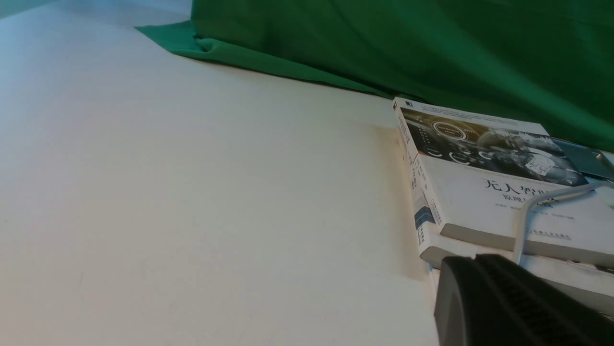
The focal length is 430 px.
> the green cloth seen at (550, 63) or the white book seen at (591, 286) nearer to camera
white book
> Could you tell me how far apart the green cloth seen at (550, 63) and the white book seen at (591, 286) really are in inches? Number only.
13.4
